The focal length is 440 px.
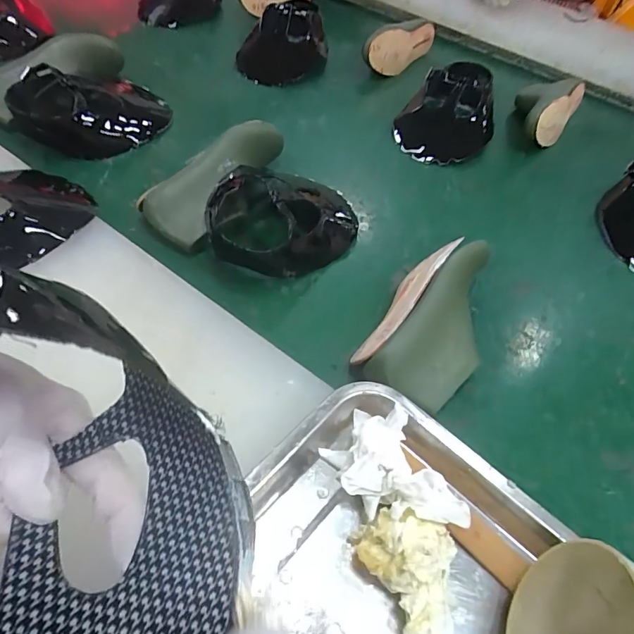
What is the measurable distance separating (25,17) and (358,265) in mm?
781

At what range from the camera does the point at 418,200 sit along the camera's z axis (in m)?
0.601

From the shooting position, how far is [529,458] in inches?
15.39

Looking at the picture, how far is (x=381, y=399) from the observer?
0.349m

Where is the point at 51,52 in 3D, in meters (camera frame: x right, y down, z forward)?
(-0.414, -0.413, 0.683)

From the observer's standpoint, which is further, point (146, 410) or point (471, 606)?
point (471, 606)

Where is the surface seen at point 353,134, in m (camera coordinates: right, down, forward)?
(0.058, -0.292, 0.698)

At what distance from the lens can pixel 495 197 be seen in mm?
602

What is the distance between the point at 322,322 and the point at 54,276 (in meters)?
0.267

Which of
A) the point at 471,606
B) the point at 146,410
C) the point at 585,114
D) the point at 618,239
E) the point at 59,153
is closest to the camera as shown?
the point at 146,410

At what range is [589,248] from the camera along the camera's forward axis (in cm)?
56.2

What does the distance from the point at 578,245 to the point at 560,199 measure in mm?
90

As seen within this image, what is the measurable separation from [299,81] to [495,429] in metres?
0.641

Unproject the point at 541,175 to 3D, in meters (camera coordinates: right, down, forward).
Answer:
(0.332, -0.210, 0.648)

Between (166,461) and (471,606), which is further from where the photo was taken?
(471,606)

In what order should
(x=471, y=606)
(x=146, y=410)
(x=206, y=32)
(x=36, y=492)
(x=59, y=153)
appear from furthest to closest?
(x=206, y=32)
(x=59, y=153)
(x=471, y=606)
(x=146, y=410)
(x=36, y=492)

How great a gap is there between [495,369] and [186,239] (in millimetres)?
365

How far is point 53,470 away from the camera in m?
0.186

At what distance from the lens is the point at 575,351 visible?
47.0cm

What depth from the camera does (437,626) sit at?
253mm

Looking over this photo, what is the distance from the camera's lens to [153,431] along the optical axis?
0.200m

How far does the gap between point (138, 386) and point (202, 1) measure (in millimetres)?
1019

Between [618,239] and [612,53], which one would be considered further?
[612,53]
